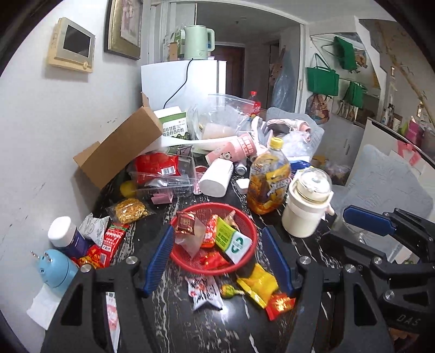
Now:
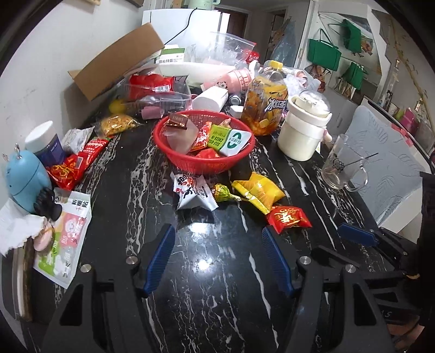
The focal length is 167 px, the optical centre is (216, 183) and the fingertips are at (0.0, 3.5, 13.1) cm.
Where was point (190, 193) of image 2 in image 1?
[202, 298]
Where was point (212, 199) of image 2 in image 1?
[220, 298]
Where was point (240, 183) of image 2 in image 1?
[244, 280]
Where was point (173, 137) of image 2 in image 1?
[184, 243]
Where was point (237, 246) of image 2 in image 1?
[240, 329]
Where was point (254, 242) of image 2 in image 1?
[254, 325]
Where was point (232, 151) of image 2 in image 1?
[236, 256]
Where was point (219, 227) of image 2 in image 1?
[226, 316]
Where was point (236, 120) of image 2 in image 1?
[240, 212]
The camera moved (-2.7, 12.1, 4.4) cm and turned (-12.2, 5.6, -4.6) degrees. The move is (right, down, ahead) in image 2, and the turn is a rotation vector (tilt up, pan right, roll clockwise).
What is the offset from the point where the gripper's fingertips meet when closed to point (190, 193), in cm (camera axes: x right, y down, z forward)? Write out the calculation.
In image 1: (202, 298)
Lens distortion: too large to triangulate
Depth by eye ≈ 21.1 cm
Right of the camera = (x - centre x) · depth / focal length = (190 - 216) · 21.1 / 167 = -3.3 cm
Down from the camera = (y - centre y) · depth / focal length = (193 - 183) · 21.1 / 167 = 1.3 cm
From the fingertips = (right, down, depth) - fingertips = (-3.3, 1.3, 21.1) - (0.0, 3.5, 13.1) = (-3.3, -2.2, 8.0) cm
Would closing now pinch that exact spot? no
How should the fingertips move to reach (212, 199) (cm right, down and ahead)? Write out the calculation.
In image 1: (220, 298)
Lens distortion: too large to triangulate
Depth by eye ≈ 23.0 cm
Right of the camera = (x - centre x) · depth / focal length = (212 - 216) · 23.0 / 167 = -0.6 cm
Down from the camera = (y - centre y) · depth / focal length = (199 - 183) · 23.0 / 167 = 2.2 cm
From the fingertips = (right, down, depth) - fingertips = (-0.6, 2.2, 23.0) - (0.0, 3.5, 13.1) = (-0.6, -1.3, 9.9) cm
Would closing now pinch that exact spot? no
